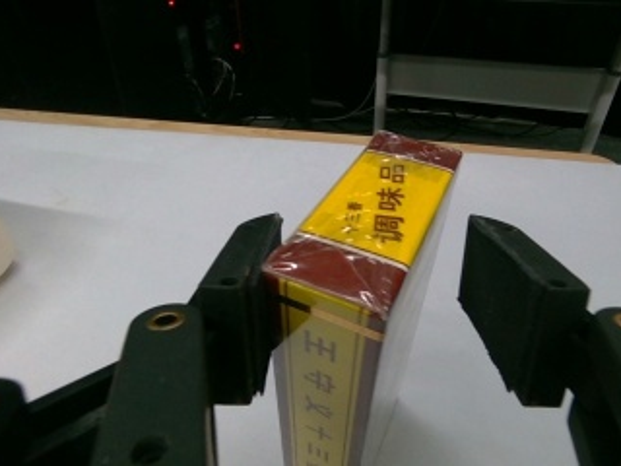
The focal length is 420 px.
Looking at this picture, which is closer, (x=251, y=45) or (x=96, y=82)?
(x=96, y=82)

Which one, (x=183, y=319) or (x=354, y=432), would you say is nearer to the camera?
(x=183, y=319)

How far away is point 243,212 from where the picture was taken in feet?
0.989

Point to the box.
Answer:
(363, 292)

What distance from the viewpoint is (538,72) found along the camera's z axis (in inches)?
54.29

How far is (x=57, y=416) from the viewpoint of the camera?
0.219 feet

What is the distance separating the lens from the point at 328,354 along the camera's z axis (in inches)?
3.21

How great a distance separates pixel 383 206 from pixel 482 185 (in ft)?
0.816

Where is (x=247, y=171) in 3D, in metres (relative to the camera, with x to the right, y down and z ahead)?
(-0.051, -0.050, 0.347)

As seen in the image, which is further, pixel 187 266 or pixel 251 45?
pixel 251 45

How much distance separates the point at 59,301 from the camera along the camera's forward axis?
244 millimetres

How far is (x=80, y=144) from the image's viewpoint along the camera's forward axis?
1.318 feet

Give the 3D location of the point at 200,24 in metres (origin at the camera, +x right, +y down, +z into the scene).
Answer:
(-0.447, -0.856, 1.754)

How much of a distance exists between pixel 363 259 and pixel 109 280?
220 millimetres

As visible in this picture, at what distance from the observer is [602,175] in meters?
0.313

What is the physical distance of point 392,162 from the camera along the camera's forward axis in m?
0.109

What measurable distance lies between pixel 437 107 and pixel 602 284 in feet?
5.726

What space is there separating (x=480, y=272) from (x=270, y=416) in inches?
5.01
